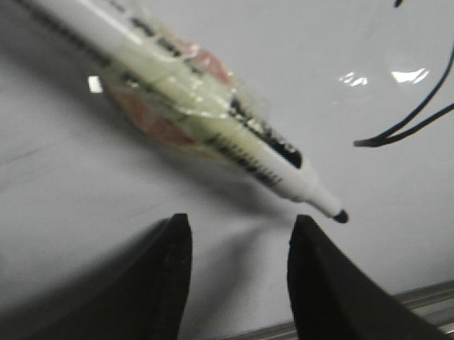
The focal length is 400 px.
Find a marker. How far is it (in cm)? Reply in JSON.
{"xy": [161, 78], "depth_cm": 9.0}
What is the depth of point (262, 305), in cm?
13.5
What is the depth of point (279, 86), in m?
0.123
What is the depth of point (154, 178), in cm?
11.2
